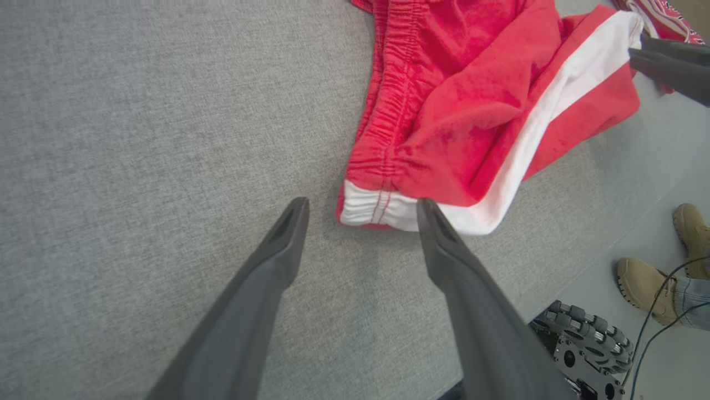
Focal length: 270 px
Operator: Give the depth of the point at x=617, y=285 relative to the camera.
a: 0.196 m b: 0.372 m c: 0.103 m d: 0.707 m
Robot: d
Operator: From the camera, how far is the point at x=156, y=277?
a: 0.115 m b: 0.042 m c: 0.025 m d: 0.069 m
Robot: a
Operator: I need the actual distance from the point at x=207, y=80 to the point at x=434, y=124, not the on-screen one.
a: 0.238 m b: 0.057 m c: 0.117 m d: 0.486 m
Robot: c
